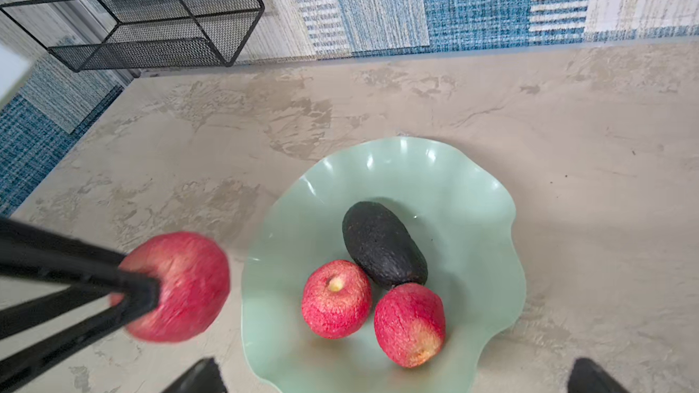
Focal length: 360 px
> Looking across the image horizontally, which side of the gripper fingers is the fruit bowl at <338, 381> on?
left
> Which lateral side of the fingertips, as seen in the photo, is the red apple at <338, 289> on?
left
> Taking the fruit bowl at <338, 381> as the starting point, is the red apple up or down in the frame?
up
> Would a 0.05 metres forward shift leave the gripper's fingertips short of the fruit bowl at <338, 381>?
yes
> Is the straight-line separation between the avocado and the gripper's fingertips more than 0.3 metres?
no
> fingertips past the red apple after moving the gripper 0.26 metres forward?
yes
